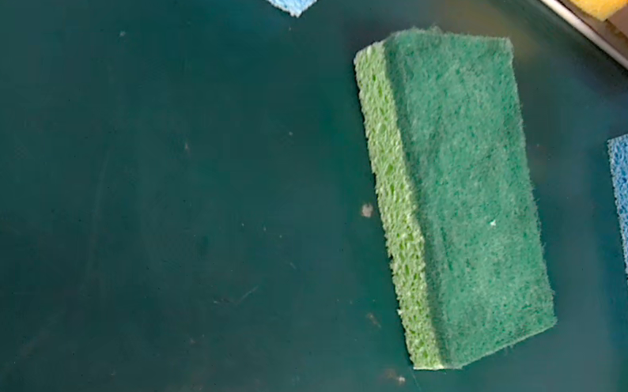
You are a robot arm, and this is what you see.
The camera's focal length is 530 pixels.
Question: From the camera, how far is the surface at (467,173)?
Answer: Around 8.4 inches.

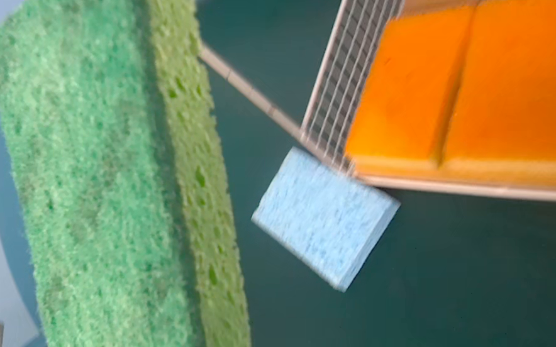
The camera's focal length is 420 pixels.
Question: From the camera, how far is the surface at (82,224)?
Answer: Around 3.8 inches.

